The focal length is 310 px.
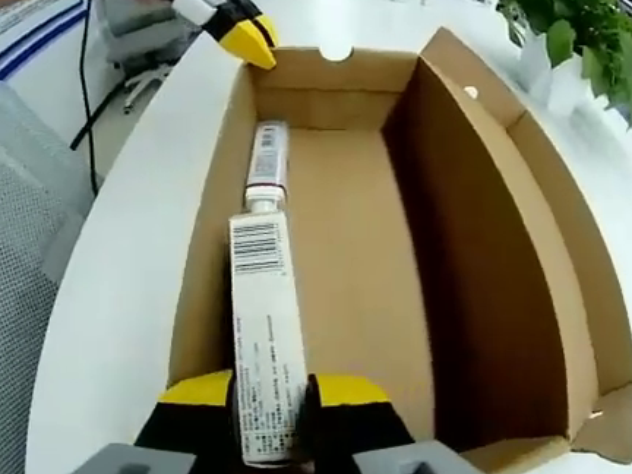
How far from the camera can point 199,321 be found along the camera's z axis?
0.386 ft

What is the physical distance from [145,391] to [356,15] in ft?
2.512

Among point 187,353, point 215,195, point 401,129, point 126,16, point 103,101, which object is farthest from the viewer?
point 103,101

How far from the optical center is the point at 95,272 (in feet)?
0.635

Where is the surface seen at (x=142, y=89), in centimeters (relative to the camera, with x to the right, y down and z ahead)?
(-118.4, -105.5, 174.0)

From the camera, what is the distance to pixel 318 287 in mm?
198

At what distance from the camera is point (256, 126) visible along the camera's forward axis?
0.252 m

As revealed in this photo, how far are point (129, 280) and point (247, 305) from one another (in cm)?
12.9

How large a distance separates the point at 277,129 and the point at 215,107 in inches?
4.76

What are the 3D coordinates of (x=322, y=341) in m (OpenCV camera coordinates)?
(0.005, 0.063, 0.178)

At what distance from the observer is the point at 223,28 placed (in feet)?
0.608

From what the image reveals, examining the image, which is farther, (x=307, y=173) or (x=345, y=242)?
(x=307, y=173)

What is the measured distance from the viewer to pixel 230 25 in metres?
0.185

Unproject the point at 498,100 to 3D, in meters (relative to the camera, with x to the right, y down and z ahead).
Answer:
(0.201, -0.144, 0.266)

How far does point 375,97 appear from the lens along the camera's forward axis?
0.263 meters

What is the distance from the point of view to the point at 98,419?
0.441 feet

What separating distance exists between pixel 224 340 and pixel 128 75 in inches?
94.99

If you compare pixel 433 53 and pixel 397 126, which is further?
pixel 397 126

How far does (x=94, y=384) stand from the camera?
147mm

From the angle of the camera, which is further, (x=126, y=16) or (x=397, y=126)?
(x=126, y=16)

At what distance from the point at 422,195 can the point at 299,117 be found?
13.3cm

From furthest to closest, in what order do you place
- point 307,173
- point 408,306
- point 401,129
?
1. point 401,129
2. point 307,173
3. point 408,306

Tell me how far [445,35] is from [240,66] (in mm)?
183
